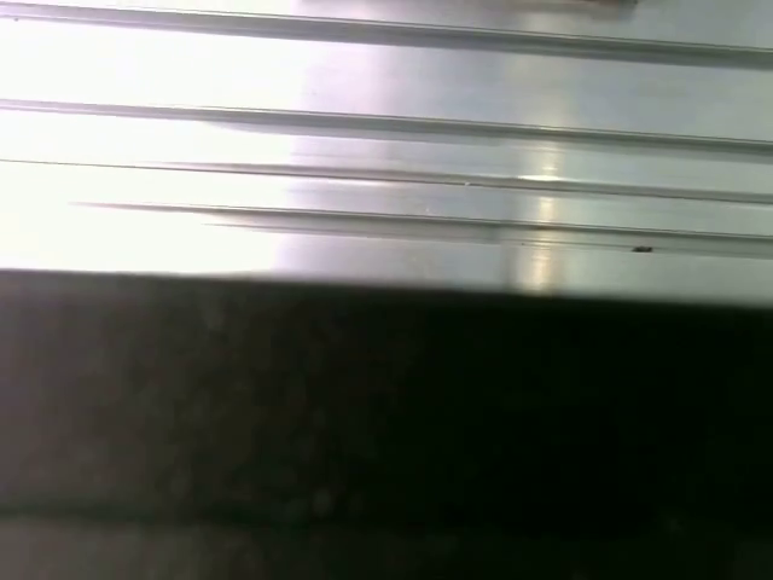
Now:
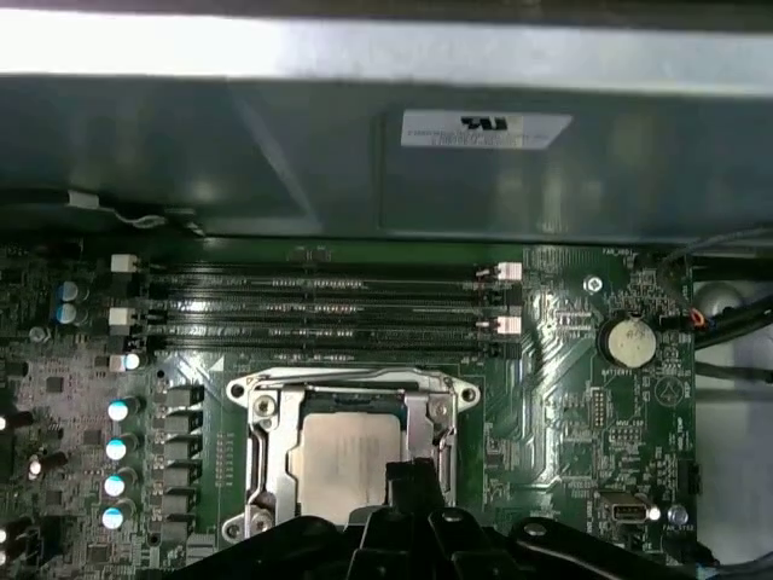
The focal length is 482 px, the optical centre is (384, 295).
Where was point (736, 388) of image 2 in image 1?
out of view
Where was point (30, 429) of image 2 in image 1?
out of view
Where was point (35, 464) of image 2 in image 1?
out of view
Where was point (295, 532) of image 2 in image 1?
on the gripper
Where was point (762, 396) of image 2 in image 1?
out of view
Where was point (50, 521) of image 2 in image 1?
out of view
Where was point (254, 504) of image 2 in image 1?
out of view
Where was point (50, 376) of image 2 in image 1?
out of view
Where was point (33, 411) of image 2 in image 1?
out of view
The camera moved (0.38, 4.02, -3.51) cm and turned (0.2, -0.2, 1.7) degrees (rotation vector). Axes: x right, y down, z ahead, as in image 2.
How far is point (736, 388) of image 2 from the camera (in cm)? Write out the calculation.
Same point in image 1: out of view, so can't triangulate
Estimated depth: about 21.4 cm
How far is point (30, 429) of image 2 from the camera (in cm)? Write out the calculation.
Same point in image 1: out of view, so can't triangulate
Estimated depth: about 19.2 cm
